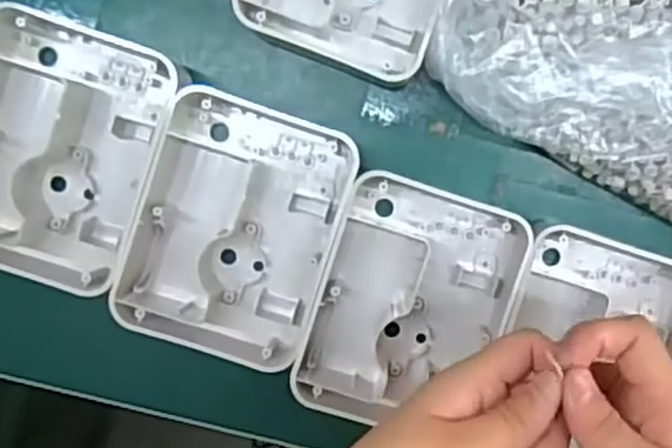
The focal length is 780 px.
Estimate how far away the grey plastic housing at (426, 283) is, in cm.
41.9
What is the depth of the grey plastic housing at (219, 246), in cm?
41.3
